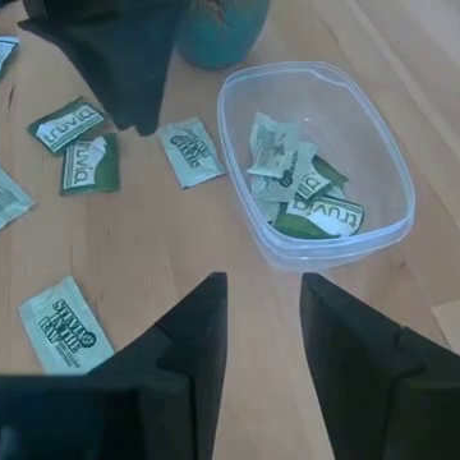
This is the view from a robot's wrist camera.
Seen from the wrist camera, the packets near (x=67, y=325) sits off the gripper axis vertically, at seven centimetres down.
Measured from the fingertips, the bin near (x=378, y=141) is nineteen centimetres away.
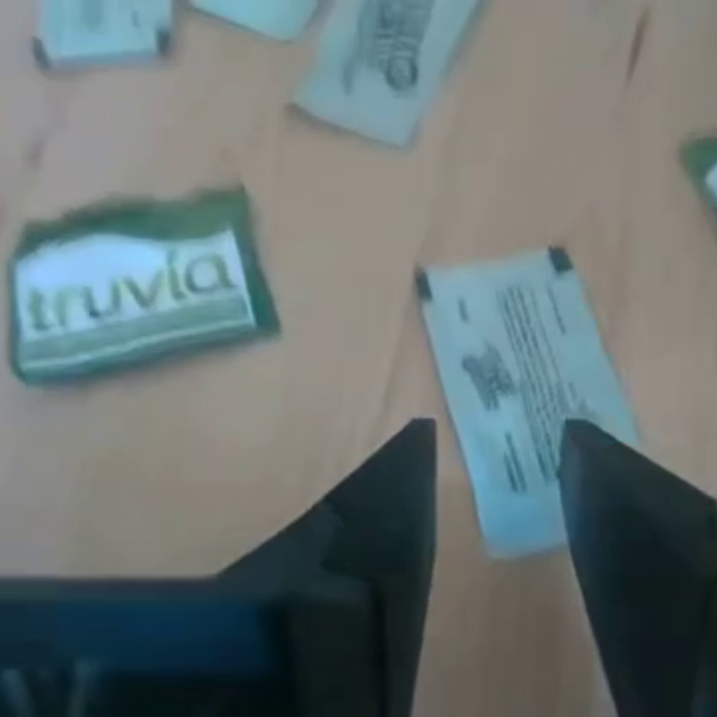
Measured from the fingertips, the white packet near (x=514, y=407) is two centimetres away.
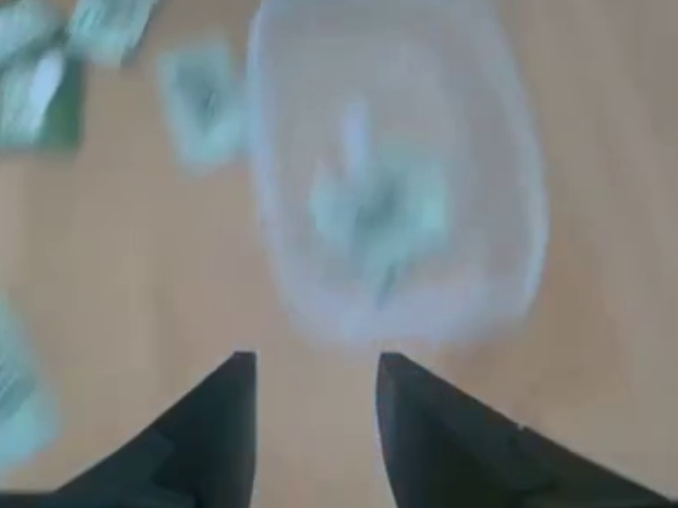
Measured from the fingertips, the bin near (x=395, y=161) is sixteen centimetres away.
